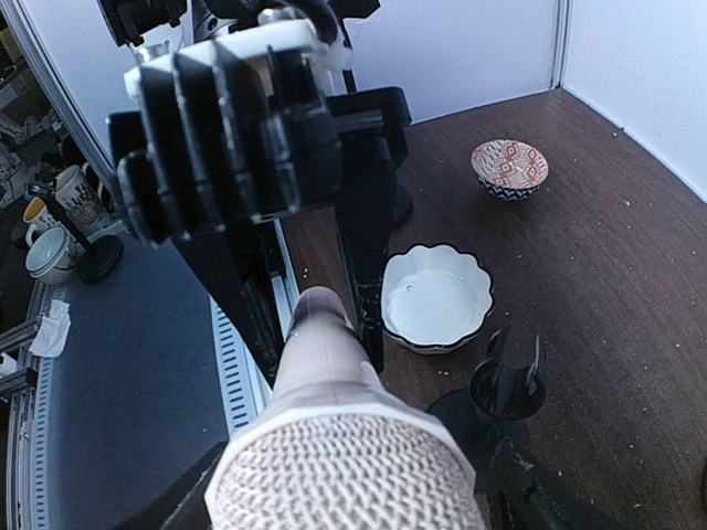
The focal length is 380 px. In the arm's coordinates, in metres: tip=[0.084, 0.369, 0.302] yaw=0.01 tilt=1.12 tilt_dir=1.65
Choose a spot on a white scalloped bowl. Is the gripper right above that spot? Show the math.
White scalloped bowl: at (438, 289)
Spot straight below the gripper: (365, 462)
Gap right in the image: about 0.050 m
Gap up in the image: about 0.248 m
Image right, in the arm's axes = (cos(yaw), sin(yaw)) = (cos(0.01), sin(0.01)) = (1.000, 0.010)
Image up, in the arm's axes = (-sin(yaw), cos(yaw)) = (-0.010, 1.000)
Move = gap right * image right + gap up * image up = 0.050 * (1.000, 0.010) + 0.248 * (-0.010, 1.000) = (0.048, 0.248) m
New position = tip + move = (0.084, 0.369) + (0.048, 0.248) = (0.132, 0.617) m
Length of the move = sqrt(0.048^2 + 0.248^2) = 0.253 m
Lined up (within 0.02 m)? 0.253 >= 0.02, so no
